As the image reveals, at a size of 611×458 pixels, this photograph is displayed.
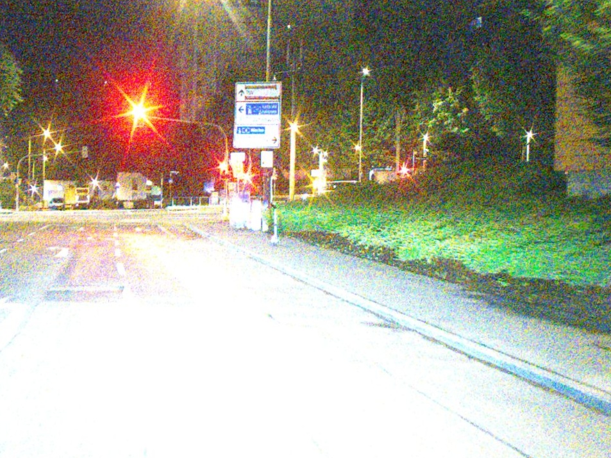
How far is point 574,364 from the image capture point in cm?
1001

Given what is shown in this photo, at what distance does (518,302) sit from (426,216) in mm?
11179

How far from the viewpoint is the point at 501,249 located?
18.7m

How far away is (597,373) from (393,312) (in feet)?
17.6

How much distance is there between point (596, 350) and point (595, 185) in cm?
1190

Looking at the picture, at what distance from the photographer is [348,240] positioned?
29.4 meters

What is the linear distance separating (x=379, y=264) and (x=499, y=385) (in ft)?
44.4

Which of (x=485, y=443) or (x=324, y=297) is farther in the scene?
(x=324, y=297)

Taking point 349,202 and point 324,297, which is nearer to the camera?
point 324,297

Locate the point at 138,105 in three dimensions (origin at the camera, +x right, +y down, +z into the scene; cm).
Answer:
(-924, -655, 5675)

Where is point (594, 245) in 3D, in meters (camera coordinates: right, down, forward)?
(4.27, 0.22, 15.89)

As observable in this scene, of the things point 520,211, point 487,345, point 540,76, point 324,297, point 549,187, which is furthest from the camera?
point 540,76

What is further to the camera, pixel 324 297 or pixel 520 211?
pixel 520 211

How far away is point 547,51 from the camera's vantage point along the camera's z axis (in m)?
13.3

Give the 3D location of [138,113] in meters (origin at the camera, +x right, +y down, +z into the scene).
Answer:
(-9.26, -6.12, 56.91)

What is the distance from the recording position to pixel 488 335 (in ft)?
39.1

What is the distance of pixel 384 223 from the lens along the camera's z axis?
2988 cm

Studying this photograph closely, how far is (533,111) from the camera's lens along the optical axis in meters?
60.5

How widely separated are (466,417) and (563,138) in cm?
1631

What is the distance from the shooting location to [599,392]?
8.73 m

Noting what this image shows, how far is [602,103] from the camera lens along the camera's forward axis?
12.4m

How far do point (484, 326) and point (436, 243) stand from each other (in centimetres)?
953

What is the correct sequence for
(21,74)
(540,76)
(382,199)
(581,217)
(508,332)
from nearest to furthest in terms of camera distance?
1. (508,332)
2. (581,217)
3. (382,199)
4. (21,74)
5. (540,76)
